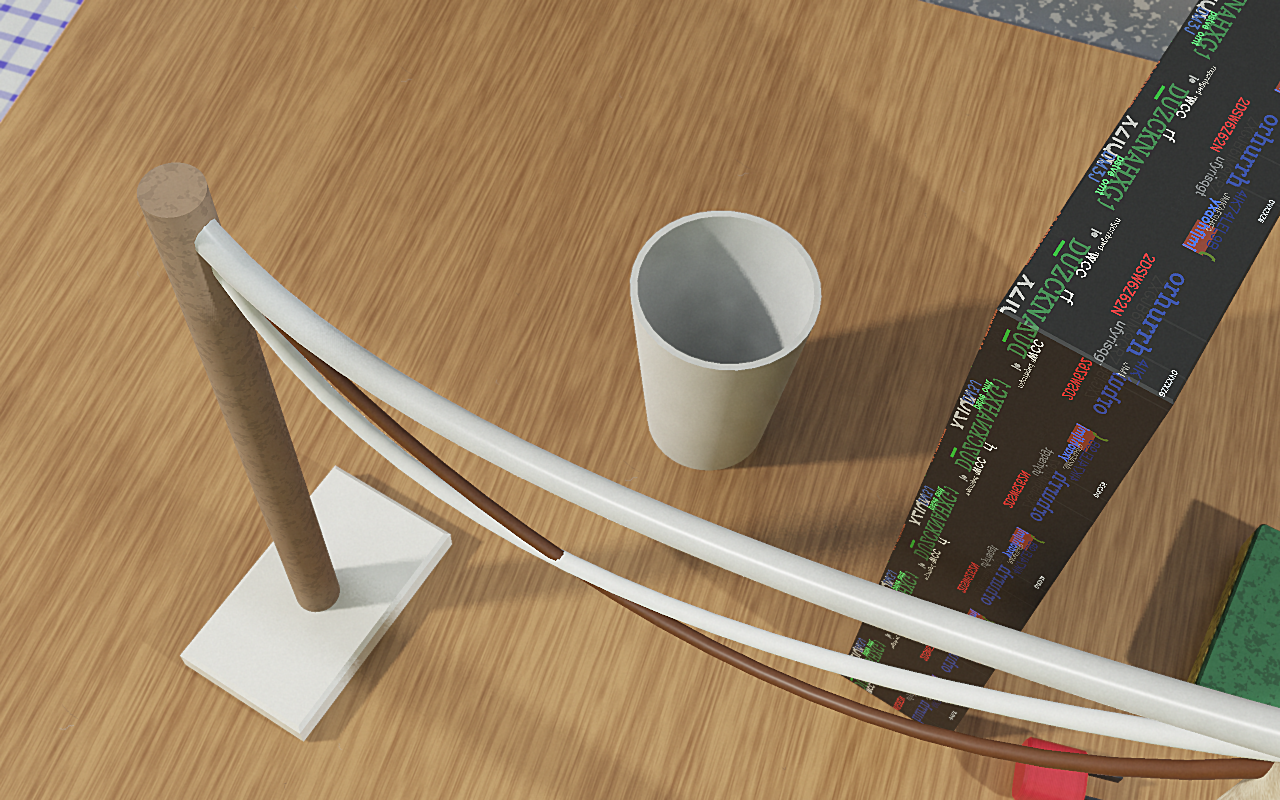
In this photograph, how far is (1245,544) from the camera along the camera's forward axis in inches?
28.82

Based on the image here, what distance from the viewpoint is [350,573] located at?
0.703 metres

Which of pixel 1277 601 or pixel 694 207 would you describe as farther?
pixel 694 207

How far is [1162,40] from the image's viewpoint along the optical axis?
90.5 centimetres

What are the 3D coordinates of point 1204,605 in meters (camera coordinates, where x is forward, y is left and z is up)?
(0.727, -0.262, -0.095)

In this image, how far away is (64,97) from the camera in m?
0.852

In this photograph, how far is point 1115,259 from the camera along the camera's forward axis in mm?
452

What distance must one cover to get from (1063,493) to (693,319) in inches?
11.04

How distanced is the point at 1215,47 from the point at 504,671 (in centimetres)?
39.3

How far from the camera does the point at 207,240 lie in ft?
1.484

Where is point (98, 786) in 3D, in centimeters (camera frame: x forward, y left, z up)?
(66.7, 23.0, -16.5)

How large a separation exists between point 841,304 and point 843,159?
94 millimetres

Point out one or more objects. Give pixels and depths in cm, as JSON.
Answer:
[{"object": "box", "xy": [1093, 341], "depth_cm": 43.8}]

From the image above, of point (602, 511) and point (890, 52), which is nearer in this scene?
point (602, 511)

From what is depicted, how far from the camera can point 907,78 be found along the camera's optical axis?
2.889 ft

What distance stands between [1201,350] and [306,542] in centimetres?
35.9

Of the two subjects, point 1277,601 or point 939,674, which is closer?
point 939,674

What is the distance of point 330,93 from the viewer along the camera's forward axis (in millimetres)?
860
